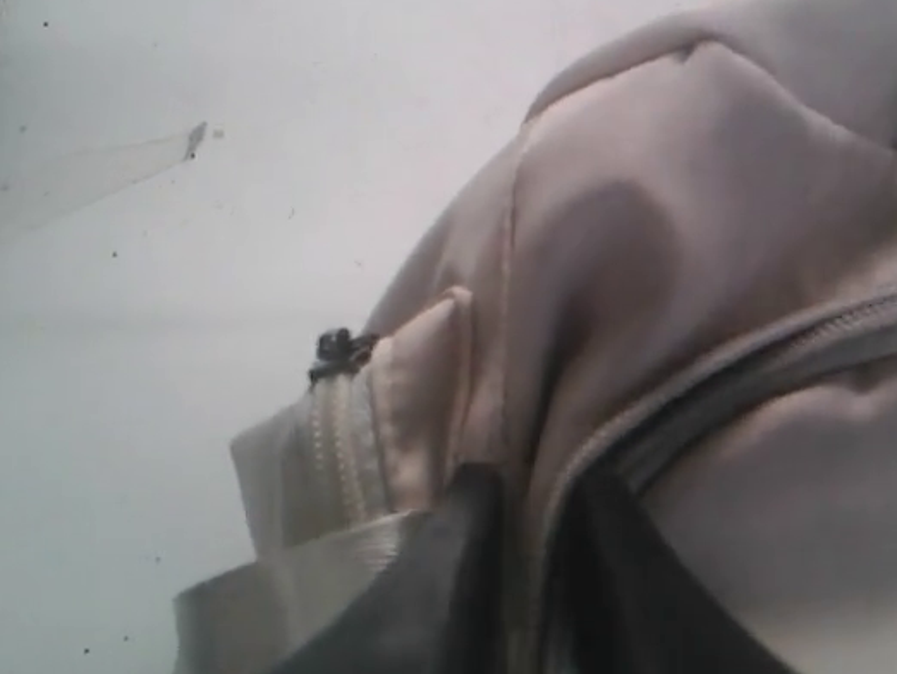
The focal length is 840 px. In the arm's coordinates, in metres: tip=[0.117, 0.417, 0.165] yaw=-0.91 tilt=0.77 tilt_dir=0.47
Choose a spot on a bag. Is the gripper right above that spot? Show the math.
Bag: at (763, 191)
Spot straight below the gripper: (434, 599)
Error right in the image ≈ 0.035 m
Error up in the image ≈ 0.053 m
Image right, in the arm's axes = (cos(yaw), sin(yaw)) = (cos(-0.91), sin(-0.91)) = (0.614, -0.790)
Image up, in the arm's axes = (-sin(yaw), cos(yaw)) = (0.790, 0.614)
Move = error right × image right + error up × image up = 0.035 × (0.614, -0.790) + 0.053 × (0.790, 0.614) = (0.063, 0.005) m
Target = tip + move = (0.117, 0.417) + (0.063, 0.005) = (0.180, 0.422) m
Length of the move = √(0.063² + 0.005²) = 0.063 m
Lined up (within 0.02 m)? 0.063 ≥ 0.02, so no
